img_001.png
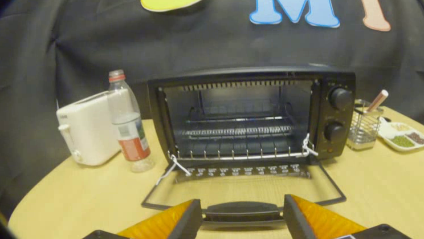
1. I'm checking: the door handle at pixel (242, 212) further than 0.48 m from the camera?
no
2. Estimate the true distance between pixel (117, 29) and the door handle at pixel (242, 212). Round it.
roughly 0.79 m
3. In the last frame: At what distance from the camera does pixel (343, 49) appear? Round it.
roughly 0.52 m
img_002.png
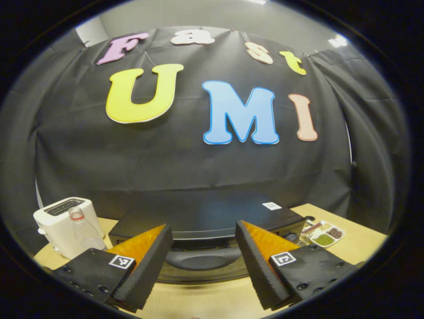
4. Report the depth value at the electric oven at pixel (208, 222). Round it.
roughly 0.23 m
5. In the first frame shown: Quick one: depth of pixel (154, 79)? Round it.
roughly 0.29 m
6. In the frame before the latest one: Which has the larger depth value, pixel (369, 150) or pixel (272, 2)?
pixel (272, 2)
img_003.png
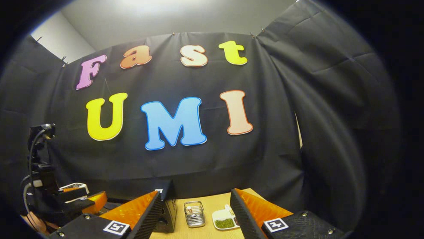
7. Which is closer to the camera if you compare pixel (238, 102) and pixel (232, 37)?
pixel (238, 102)
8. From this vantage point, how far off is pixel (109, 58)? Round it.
roughly 0.77 m
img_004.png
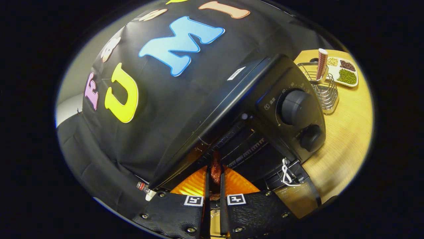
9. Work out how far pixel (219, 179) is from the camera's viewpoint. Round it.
roughly 0.10 m
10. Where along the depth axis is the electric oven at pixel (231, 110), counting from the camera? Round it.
roughly 0.08 m
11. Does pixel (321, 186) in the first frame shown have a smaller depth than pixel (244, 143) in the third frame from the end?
yes
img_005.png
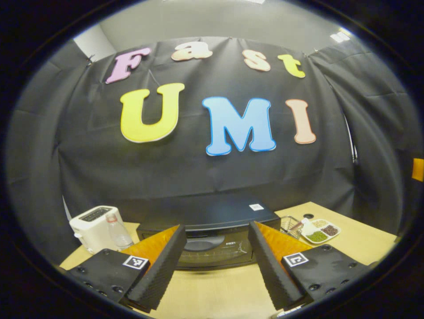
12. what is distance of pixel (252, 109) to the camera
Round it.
roughly 0.70 m
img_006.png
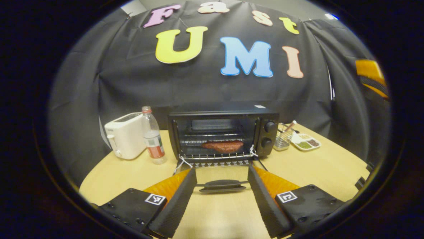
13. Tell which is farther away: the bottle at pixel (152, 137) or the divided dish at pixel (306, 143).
the divided dish
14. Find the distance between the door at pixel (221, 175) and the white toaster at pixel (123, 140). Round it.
roughly 0.38 m
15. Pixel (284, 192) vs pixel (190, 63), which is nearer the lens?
pixel (284, 192)
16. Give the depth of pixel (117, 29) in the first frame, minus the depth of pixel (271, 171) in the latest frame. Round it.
0.27 m
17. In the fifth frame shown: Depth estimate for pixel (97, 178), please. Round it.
roughly 0.59 m
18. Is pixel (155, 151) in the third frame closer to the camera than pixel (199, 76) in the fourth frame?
no
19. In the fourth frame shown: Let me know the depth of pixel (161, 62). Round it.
roughly 0.35 m
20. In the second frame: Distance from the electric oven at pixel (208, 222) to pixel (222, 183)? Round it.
roughly 0.34 m
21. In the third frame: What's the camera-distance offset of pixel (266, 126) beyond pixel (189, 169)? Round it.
roughly 0.13 m
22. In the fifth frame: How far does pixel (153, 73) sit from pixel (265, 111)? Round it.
roughly 0.71 m
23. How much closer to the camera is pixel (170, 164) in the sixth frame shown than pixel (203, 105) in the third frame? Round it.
0.40 m
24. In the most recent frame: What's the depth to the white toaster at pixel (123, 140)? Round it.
roughly 0.33 m
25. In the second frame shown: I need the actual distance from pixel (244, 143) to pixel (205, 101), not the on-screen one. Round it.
roughly 0.26 m
